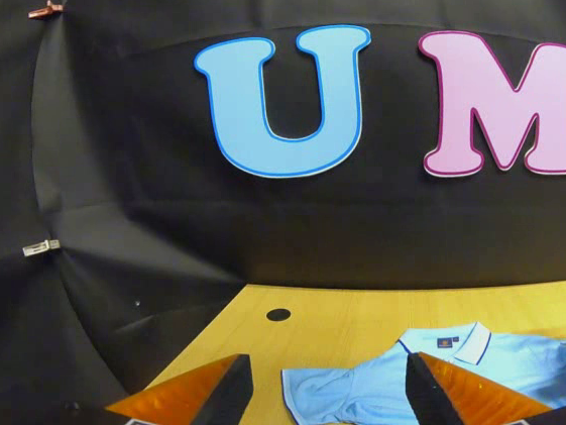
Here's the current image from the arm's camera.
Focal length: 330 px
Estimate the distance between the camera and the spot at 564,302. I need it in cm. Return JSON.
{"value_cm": 47.1}

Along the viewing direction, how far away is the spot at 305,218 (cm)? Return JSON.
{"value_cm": 68.2}

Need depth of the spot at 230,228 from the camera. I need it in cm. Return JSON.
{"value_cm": 73.9}

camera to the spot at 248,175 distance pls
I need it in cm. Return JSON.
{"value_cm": 67.1}

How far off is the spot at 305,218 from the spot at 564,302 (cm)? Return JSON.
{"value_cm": 62.4}

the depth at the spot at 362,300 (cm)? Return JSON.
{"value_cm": 69.7}

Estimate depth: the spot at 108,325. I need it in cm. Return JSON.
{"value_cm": 70.2}

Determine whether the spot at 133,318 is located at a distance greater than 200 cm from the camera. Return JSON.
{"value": false}

